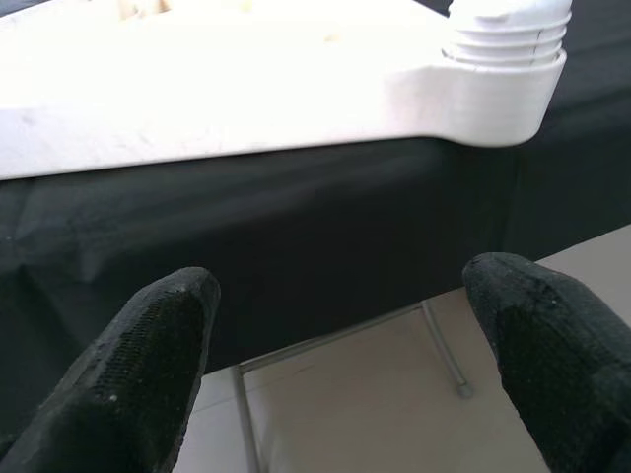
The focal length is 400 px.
Can you estimate how far the spot at pixel 602,204 is from the spot at pixel 204,212? Measure in centimeters. Digits only. -> 24.6
From the camera's point of view, is the spot at pixel 602,204 more than 52 centimetres away? -> no
Is the distance from the camera to the spot at pixel 440,403 greater than the distance to the spot at pixel 580,118? -> yes
Is the spot at pixel 419,107 more in the foreground than the spot at pixel 204,212? -> no
